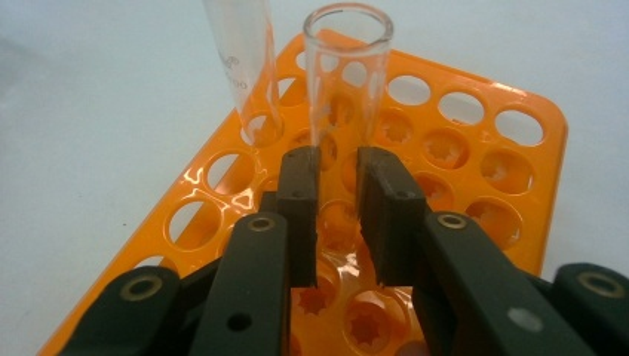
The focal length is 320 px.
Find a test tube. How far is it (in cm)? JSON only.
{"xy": [239, 18], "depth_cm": 7.1}
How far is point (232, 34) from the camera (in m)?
0.076
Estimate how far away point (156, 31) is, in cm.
23.6
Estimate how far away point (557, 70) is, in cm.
20.1
